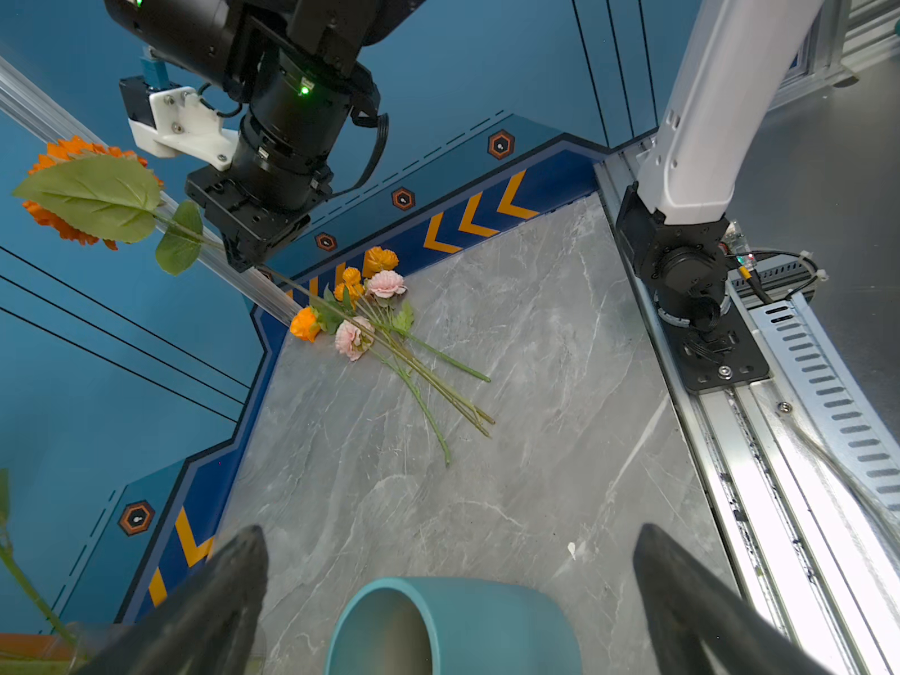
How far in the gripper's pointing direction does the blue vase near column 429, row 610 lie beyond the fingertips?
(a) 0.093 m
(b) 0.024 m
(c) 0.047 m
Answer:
c
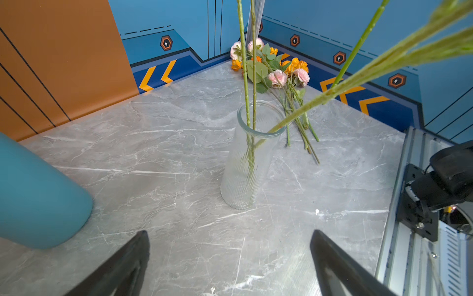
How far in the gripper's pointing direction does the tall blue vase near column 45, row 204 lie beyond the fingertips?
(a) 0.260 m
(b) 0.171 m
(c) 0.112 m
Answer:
c
